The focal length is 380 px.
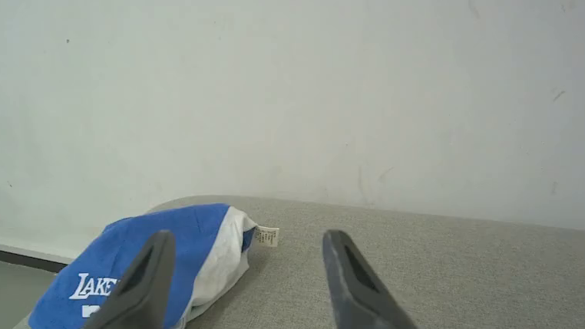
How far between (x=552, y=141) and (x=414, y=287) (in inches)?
13.37

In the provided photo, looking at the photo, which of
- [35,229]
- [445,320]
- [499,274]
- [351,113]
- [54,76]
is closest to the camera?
[445,320]

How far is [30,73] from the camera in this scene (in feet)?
2.378

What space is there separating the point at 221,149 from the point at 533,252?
48.8cm

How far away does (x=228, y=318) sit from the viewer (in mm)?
310

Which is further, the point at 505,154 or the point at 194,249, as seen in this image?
the point at 505,154

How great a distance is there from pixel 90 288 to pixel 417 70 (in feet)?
1.546

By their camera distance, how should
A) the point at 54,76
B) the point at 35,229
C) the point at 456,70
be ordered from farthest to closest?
the point at 35,229, the point at 54,76, the point at 456,70

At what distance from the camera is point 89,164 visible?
2.605 ft

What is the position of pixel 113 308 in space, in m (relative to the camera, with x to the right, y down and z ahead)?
(-0.037, 0.030, 0.073)

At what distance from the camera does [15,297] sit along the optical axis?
96.1 centimetres

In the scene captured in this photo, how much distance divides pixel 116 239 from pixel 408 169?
0.448m

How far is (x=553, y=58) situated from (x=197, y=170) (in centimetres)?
57.1

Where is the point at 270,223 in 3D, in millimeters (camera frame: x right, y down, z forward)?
(-27, 73, 458)

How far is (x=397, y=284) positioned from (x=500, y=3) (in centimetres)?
36.5

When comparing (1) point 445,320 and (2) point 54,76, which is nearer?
(1) point 445,320

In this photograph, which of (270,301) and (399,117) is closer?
(270,301)

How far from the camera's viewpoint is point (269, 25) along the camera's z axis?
0.562m

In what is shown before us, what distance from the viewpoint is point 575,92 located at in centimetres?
49.3

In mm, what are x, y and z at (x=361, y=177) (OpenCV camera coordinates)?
(112, 23, 628)

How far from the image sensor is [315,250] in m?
0.393

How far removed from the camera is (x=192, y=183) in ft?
2.411

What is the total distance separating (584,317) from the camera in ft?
0.946
